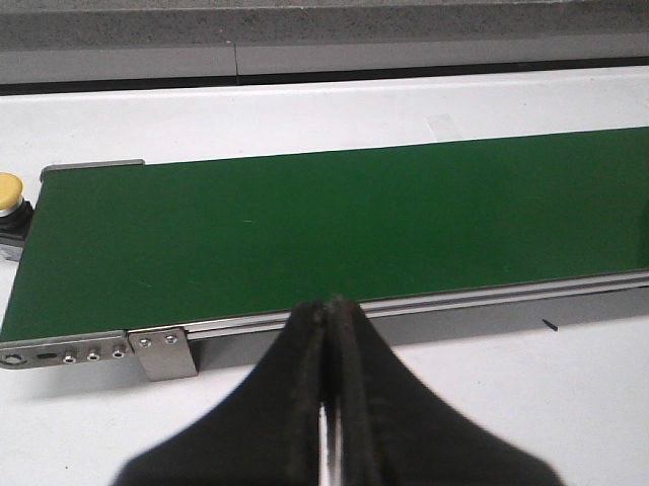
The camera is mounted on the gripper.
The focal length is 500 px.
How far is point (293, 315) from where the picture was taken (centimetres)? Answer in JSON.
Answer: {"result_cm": 10.2}
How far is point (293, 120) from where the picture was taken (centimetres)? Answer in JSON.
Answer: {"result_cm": 56.1}
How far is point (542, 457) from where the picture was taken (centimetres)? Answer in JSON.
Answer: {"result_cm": 34.3}
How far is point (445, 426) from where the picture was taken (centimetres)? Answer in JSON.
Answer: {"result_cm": 6.3}
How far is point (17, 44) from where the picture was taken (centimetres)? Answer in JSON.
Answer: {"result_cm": 52.3}
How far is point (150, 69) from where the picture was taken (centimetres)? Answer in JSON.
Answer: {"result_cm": 57.3}
